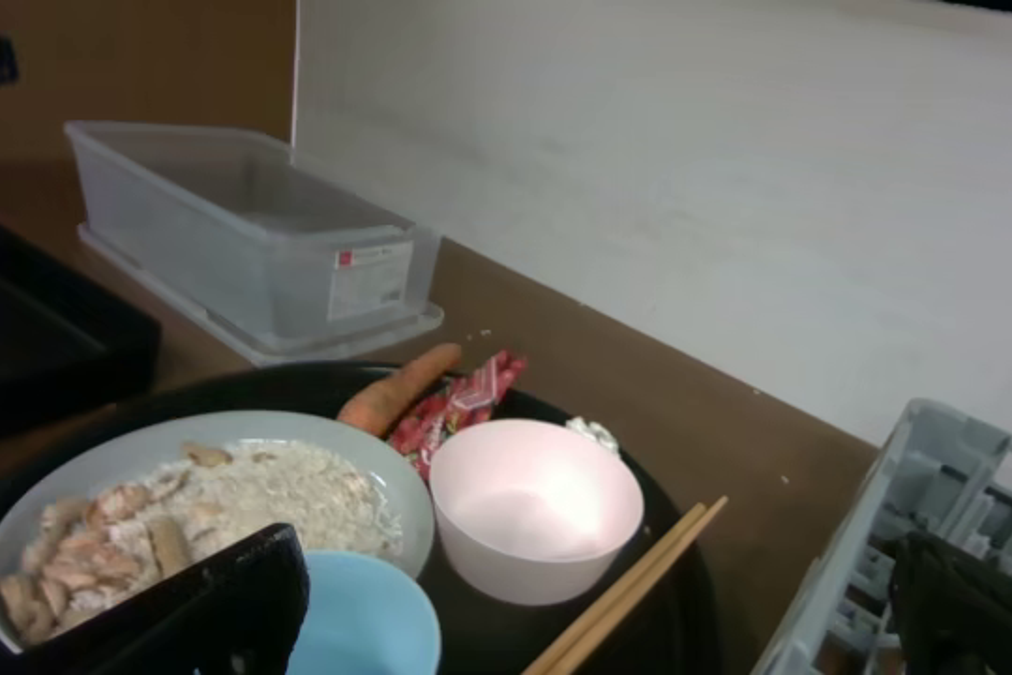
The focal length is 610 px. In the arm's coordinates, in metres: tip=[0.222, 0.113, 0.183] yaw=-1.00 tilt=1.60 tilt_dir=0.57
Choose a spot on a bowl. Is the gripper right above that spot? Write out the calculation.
Bowl: at (536, 505)
Spot straight below the gripper: below the image
Gap right in the image ≈ 0.010 m
Gap up in the image ≈ 0.243 m
Image right, in the arm's axes = (cos(yaw), sin(yaw)) = (cos(-1.00), sin(-1.00)) = (0.540, -0.841)
Image up, in the arm's axes = (-sin(yaw), cos(yaw)) = (0.841, 0.540)
Move = gap right × image right + gap up × image up = 0.010 × (0.540, -0.841) + 0.243 × (0.841, 0.540) = (0.210, 0.123) m
New position = tip + move = (0.222, 0.113) + (0.210, 0.123) = (0.432, 0.236) m
Length of the move = √(0.210² + 0.123²) = 0.243 m
Lined up (within 0.02 m)? 0.243 ≥ 0.02, so no
